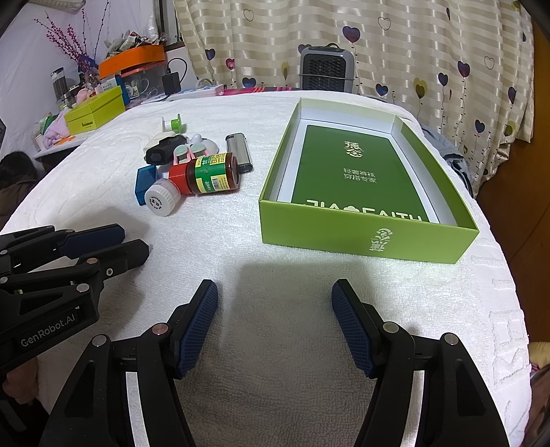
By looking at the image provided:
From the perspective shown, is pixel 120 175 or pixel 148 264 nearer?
pixel 148 264

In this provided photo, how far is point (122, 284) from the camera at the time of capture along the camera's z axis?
0.122 metres

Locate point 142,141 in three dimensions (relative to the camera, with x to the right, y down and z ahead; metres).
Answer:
(-0.212, -0.133, 0.294)

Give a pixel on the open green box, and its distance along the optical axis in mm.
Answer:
(367, 238), 123 mm

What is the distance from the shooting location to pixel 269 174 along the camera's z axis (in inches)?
5.56

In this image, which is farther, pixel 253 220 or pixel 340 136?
pixel 340 136

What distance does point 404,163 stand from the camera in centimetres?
22.1

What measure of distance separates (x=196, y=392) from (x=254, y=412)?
2.9 centimetres

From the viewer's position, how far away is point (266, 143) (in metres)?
0.252

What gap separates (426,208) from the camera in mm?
165

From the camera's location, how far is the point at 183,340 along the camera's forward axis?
0.067 metres

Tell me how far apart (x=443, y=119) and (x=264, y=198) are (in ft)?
2.657

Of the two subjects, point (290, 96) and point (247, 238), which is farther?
point (290, 96)

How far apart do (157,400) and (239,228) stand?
12.6 centimetres

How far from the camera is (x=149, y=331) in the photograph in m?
0.067

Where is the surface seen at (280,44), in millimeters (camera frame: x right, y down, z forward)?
(19, -598, 564)

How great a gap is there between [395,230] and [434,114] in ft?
2.507

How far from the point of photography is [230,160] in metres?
0.166
